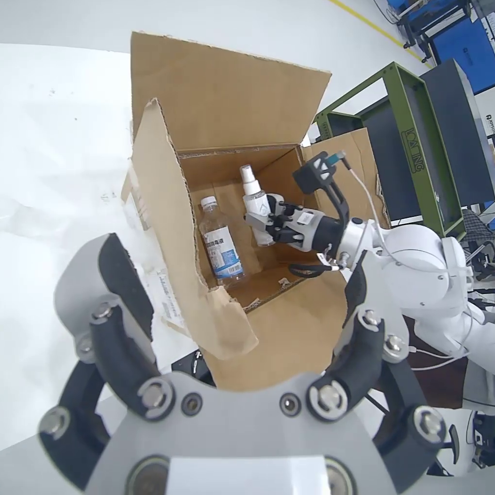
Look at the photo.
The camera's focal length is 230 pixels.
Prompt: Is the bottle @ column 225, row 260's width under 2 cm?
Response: No

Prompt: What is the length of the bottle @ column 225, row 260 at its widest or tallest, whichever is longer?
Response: I'd put the bottle @ column 225, row 260 at 17.4 cm.

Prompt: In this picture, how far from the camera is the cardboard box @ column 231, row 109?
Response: The depth is 29.4 cm.

